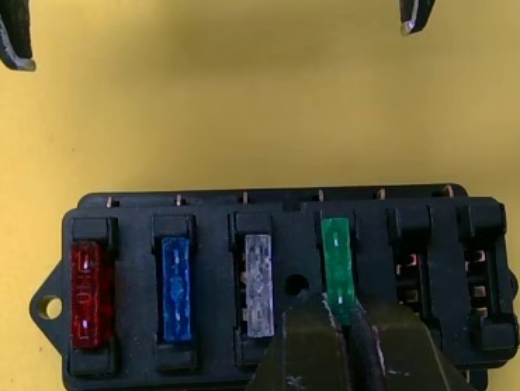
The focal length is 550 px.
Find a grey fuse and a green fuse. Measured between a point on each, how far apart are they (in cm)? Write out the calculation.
Grey fuse: at (259, 286), depth ≈ 10.4 cm
Green fuse: at (336, 266), depth ≈ 10.5 cm
Offset across the image ≈ 1.5 cm
Depth offset = 10.5 − 10.4 = 0.1 cm
Total distance = √(offset across the image² + depth offset²) = √(1.5² + 0.1²) = 1.5 cm
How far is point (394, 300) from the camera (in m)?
0.11
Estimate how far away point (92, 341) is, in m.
0.10
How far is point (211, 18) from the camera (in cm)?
14.4
